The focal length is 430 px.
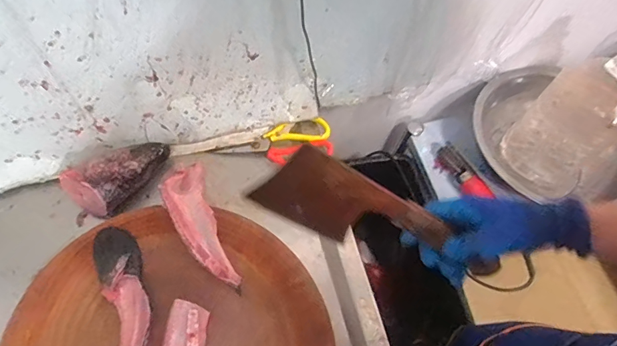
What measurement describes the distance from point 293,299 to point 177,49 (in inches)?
15.52

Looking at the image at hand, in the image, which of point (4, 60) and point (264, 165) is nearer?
point (4, 60)

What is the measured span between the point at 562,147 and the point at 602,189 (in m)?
0.132

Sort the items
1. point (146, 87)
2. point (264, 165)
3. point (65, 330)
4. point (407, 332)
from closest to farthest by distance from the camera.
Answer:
point (65, 330) < point (146, 87) < point (264, 165) < point (407, 332)

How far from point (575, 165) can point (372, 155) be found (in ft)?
1.399

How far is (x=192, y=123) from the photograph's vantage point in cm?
72.0

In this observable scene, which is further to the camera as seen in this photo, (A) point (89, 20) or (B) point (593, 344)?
(A) point (89, 20)

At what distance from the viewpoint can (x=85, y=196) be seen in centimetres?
63.5

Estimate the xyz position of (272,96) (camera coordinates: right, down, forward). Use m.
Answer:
(-0.063, -0.130, 0.740)

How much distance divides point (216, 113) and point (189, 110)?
0.046m

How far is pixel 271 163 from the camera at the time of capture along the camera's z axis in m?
0.743

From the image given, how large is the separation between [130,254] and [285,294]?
0.722ft

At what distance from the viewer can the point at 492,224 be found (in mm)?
479

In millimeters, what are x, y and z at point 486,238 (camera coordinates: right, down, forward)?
(190, 70, 480)

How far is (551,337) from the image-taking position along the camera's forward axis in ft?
1.825

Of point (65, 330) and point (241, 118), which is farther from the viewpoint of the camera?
point (241, 118)

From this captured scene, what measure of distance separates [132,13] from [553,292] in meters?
1.623

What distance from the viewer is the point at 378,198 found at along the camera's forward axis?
466 millimetres

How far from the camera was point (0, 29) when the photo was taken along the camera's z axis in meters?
0.503

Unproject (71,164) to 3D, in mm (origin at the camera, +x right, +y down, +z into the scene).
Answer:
(-394, -14, 694)

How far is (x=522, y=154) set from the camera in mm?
1020

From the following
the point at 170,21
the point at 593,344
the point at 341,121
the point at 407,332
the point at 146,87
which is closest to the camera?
the point at 593,344

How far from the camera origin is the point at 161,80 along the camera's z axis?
2.163 ft
